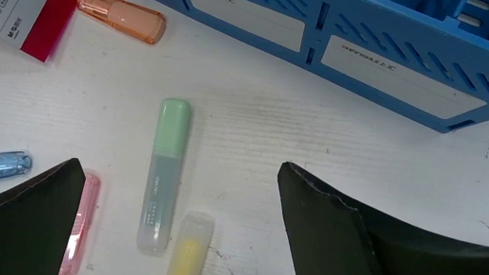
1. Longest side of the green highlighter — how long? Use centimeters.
12.1 cm
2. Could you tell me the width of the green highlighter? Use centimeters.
2.4 cm
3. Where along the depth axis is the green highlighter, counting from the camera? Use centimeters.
28.2 cm
